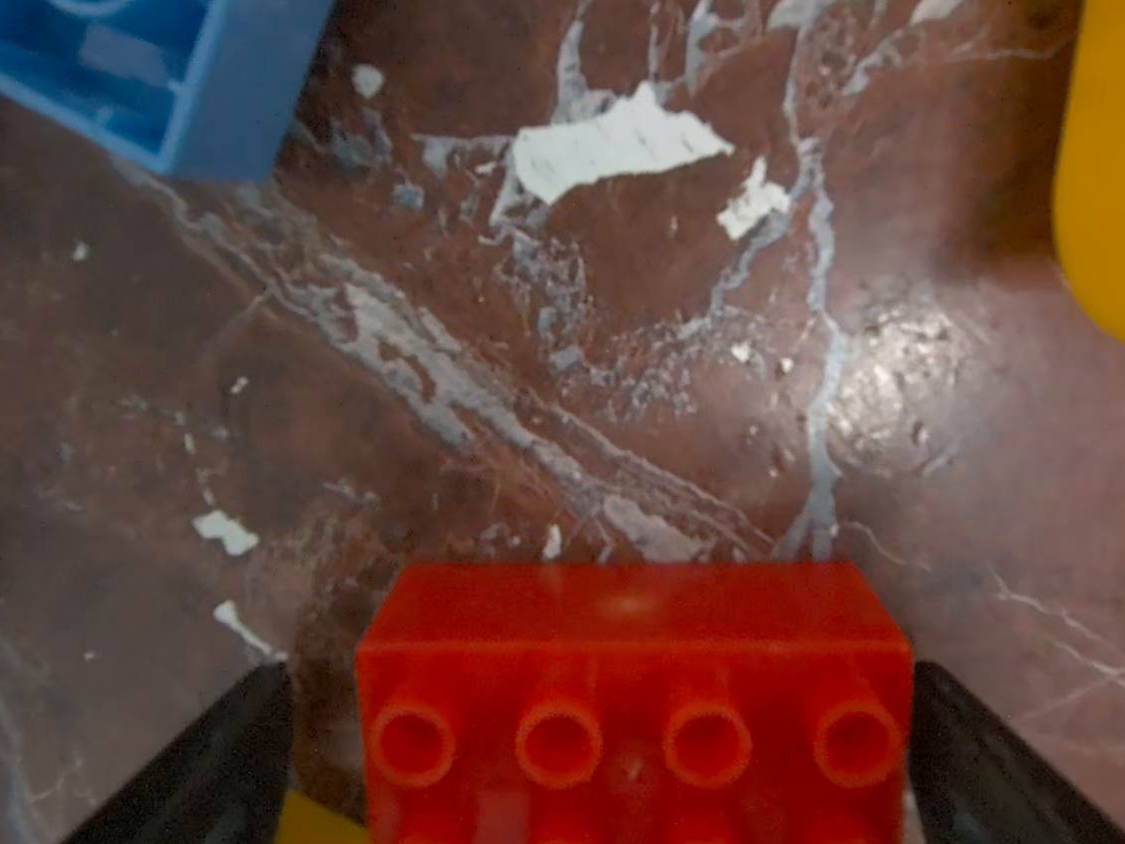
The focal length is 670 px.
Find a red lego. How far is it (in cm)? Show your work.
Location: (633, 729)
Opposite edges: (365, 742), (907, 742)
Size in the image = 907 − 365 = 542 px
Actual size ≈ 5.9 cm
Depth = focal length × actual size ÷ size in the image = 670 × 5.9 ÷ 542 = 7.3 cm
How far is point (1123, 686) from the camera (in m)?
0.096
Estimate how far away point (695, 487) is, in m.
0.093
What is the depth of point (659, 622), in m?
0.081
